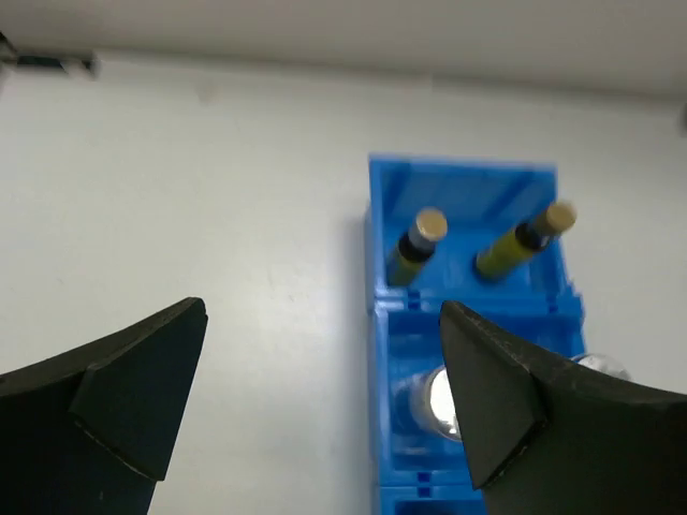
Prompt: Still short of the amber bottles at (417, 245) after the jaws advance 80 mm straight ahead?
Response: Yep

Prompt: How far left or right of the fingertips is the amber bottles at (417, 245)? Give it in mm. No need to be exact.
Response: Right: 77 mm

